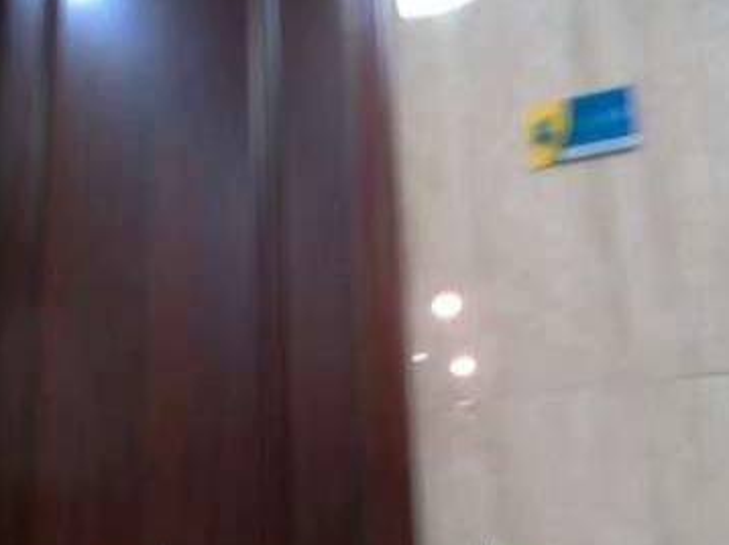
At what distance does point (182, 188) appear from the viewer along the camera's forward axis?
0.998 m

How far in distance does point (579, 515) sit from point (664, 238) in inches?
9.67

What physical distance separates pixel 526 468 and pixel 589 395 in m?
0.089

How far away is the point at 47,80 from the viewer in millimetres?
1089

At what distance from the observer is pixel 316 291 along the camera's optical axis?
919 mm

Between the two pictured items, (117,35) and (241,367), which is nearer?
(241,367)

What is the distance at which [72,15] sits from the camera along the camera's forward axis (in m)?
1.112

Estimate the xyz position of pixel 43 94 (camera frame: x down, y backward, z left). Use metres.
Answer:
(-0.226, -1.081, 0.541)

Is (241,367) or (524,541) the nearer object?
(524,541)

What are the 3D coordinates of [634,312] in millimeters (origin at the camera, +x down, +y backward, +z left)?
(34, -748, -287)

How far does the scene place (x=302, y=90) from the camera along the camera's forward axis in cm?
99.9

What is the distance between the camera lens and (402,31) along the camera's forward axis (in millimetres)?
879

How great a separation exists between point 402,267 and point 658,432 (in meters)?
0.302

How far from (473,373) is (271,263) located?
0.327 metres

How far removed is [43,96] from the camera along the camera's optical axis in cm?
108.0

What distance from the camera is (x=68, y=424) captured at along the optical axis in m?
0.934

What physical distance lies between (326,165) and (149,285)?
11.63 inches

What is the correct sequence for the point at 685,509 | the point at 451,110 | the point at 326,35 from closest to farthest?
1. the point at 685,509
2. the point at 451,110
3. the point at 326,35

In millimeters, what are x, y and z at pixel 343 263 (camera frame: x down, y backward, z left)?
(-9, -918, 33)

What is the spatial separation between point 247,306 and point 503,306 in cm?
36.1

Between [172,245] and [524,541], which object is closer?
[524,541]

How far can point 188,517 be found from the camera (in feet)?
2.864

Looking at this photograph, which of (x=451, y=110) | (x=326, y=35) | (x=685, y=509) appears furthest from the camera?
(x=326, y=35)
